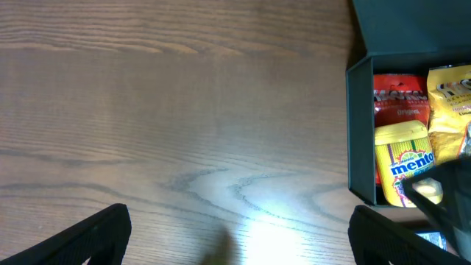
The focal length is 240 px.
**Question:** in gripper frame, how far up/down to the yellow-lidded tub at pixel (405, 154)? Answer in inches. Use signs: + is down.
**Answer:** 2.5

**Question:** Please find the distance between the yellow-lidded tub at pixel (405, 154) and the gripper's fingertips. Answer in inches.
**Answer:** 9.8

